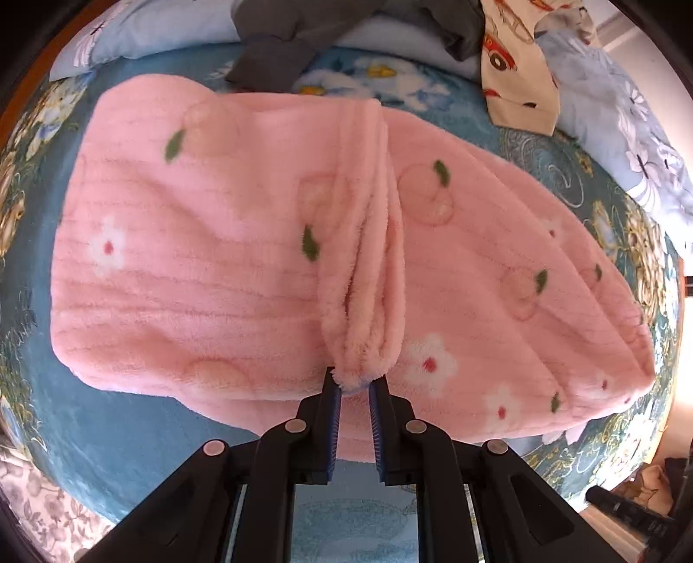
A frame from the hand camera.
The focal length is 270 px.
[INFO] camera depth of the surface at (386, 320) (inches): 4.6
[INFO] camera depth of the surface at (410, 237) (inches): 5.3
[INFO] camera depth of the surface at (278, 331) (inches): 4.7
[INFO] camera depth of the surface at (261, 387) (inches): 4.5
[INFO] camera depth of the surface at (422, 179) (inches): 5.4
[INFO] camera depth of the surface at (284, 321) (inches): 4.7
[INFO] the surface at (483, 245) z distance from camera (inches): 5.5
